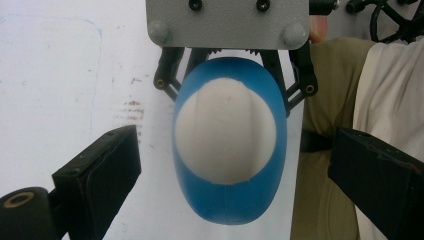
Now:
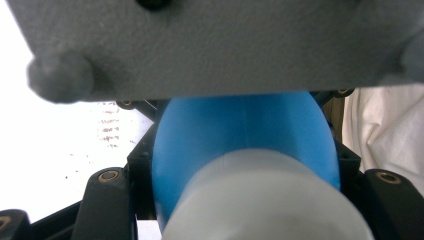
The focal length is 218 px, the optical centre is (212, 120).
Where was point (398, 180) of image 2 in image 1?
on the gripper
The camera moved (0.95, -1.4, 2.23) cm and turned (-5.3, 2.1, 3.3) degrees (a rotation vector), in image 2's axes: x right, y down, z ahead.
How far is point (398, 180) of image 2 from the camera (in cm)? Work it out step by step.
Same point in image 1: it moves with the camera, so can't triangulate
Depth ~ 8.1 cm
